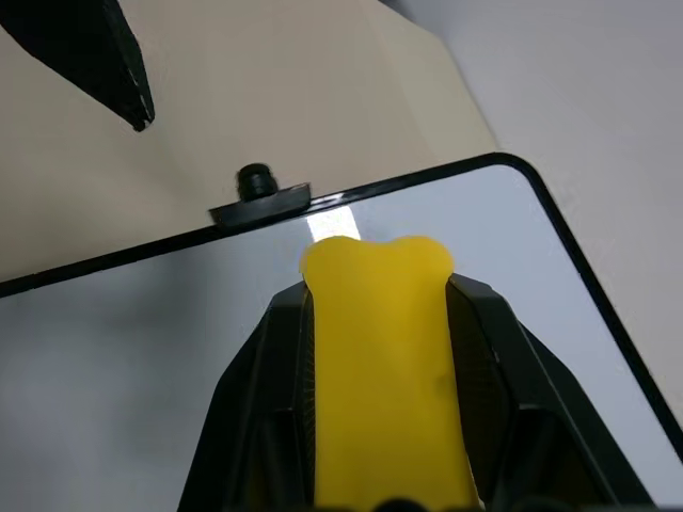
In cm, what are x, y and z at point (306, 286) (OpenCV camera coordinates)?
(-0.7, 0.7, 9.5)

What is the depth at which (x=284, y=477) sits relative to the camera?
0.064 metres

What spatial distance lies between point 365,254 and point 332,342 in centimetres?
2.3

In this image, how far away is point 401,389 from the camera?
3.22 inches

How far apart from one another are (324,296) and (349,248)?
0.048ft

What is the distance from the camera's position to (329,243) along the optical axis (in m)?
0.104

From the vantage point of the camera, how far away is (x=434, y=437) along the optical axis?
0.254 feet

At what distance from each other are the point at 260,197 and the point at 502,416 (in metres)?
0.091

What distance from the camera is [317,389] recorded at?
0.086 metres

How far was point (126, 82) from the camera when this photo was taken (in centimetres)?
9.5

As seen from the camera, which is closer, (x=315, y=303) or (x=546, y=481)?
(x=546, y=481)

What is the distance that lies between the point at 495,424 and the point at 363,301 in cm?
3.8

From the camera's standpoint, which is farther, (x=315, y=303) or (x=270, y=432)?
(x=315, y=303)

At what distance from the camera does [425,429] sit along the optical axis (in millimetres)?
78

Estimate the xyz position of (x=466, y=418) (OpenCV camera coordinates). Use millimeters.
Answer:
(24, 30, 78)

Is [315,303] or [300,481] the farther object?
[315,303]

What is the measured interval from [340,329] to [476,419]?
0.109ft

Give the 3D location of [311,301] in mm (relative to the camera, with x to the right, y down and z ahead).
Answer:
(-5, 10, 92)

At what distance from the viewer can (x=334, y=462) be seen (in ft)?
0.254

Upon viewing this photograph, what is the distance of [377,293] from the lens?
95 millimetres
